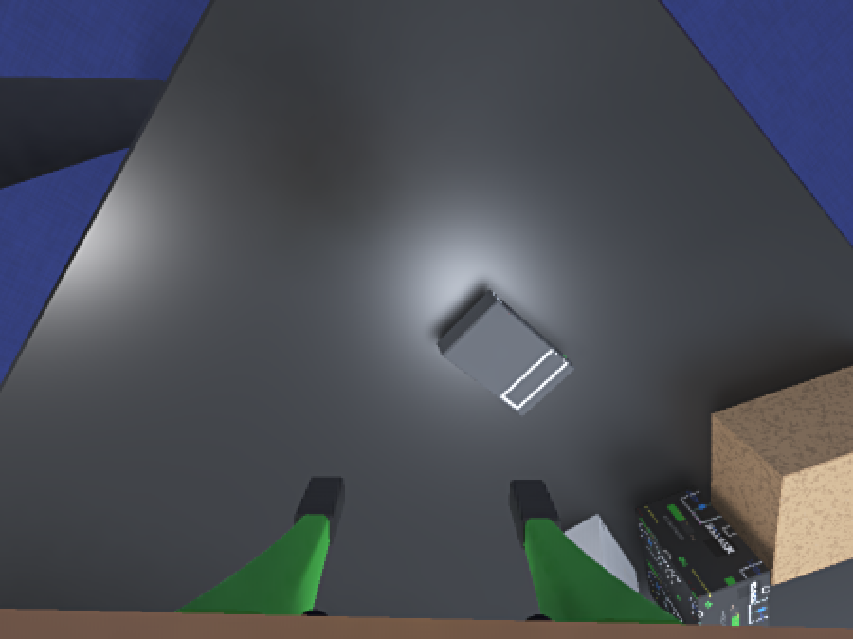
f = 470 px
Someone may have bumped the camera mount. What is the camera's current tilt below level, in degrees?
About 61°.
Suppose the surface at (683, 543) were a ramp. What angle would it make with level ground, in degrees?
About 90°.
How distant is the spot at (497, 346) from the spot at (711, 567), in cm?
About 19.2 cm.
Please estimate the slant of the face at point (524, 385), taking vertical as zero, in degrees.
About 90°.
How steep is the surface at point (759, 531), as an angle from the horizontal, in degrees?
About 90°.
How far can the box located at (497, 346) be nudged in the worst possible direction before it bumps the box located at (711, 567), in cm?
About 13.7 cm.
